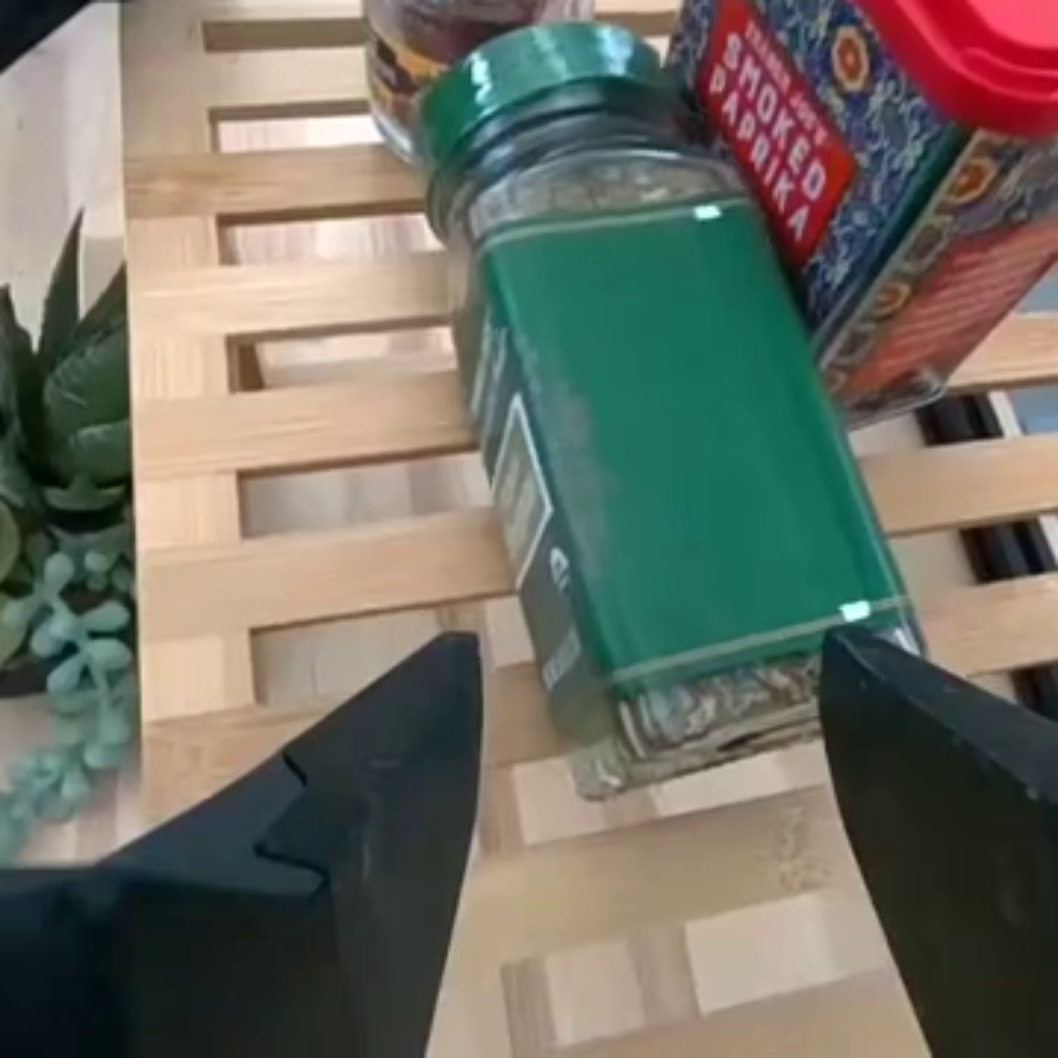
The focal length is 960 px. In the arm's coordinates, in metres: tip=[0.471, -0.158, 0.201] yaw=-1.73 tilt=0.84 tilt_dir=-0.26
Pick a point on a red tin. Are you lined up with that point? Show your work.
Red tin: at (953, 175)
Spot straight below the gripper: (654, 684)
Gap right in the image: about 0.029 m
Gap up in the image: about 0.050 m
Image right, in the arm's axes = (cos(yaw), sin(yaw)) = (cos(-1.73), sin(-1.73)) = (-0.159, -0.987)
Image up, in the arm's axes = (-sin(yaw), cos(yaw)) = (0.987, -0.159)
Move = gap right * image right + gap up * image up = 0.029 * (-0.159, -0.987) + 0.050 * (0.987, -0.159) = (0.045, -0.037) m
Goal = tip + move = (0.471, -0.158) + (0.045, -0.037) = (0.516, -0.195) m
Length of the move = sqrt(0.045^2 + (-0.037)^2) = 0.058 m
Lined up (within 0.02 m)? 0.058 >= 0.02, so no
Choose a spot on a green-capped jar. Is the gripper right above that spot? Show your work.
Green-capped jar: at (652, 440)
Spot straight below the gripper: (654, 684)
Gap right in the image: about -0.001 m
Gap up in the image: about 0.029 m
Image right, in the arm's axes = (cos(yaw), sin(yaw)) = (cos(-1.73), sin(-1.73)) = (-0.159, -0.987)
Image up, in the arm's axes = (-sin(yaw), cos(yaw)) = (0.987, -0.159)
Move = gap right * image right + gap up * image up = -0.001 * (-0.159, -0.987) + 0.029 * (0.987, -0.159) = (0.029, -0.004) m
Goal = tip + move = (0.471, -0.158) + (0.029, -0.004) = (0.500, -0.162) m
Length of the move = sqrt(0.029^2 + (-0.004)^2) = 0.029 m
Lined up (within 0.02 m)? 0.029 >= 0.02, so no
